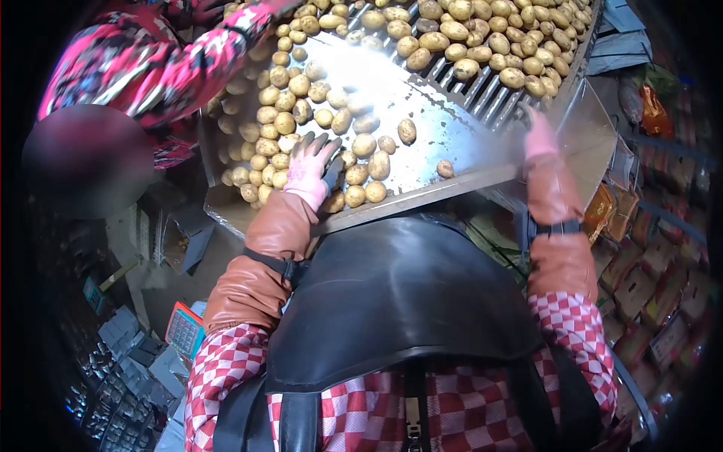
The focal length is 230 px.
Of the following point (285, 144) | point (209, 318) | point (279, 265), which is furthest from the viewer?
point (285, 144)

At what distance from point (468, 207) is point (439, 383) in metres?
1.326

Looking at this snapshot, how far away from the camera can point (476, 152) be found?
479mm

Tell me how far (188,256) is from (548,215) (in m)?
1.995

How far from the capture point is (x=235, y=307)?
26.0cm

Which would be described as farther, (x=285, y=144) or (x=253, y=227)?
(x=285, y=144)

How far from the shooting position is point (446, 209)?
1376 mm

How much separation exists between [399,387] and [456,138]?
19.26 inches

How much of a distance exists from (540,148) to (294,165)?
0.460 meters

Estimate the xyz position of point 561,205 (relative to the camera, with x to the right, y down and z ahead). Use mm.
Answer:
(290, -32, 276)

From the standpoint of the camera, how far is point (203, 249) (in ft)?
4.648

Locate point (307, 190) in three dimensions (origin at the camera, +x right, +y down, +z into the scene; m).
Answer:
(-0.120, -0.062, 0.386)

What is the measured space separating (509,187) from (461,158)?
20.81 inches

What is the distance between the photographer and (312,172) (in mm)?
388

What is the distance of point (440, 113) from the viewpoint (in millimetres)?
449

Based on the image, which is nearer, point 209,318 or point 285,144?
point 209,318

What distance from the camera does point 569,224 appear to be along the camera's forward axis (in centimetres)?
27.3

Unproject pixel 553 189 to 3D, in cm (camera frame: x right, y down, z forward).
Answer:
(27.9, -5.8, 28.5)

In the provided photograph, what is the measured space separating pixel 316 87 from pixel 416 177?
0.970 ft

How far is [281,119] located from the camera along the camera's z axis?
0.423 metres

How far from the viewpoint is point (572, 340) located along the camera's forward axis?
0.157m

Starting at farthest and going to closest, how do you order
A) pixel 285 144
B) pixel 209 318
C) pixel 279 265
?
1. pixel 285 144
2. pixel 279 265
3. pixel 209 318

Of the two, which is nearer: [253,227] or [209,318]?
[209,318]
